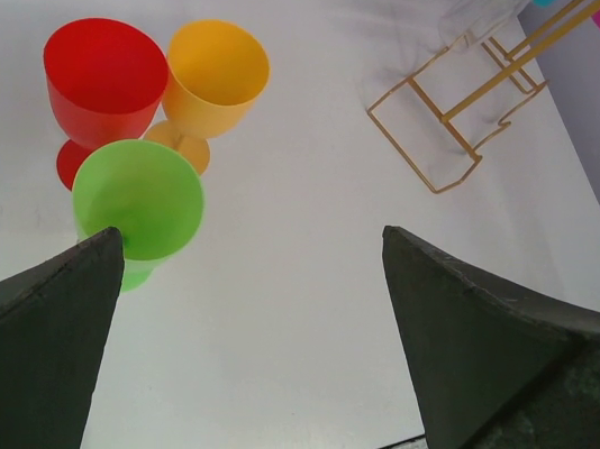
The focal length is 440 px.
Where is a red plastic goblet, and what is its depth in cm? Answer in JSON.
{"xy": [106, 70], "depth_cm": 34.7}
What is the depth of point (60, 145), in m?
0.436
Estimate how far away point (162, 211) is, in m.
0.341
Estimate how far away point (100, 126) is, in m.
0.297
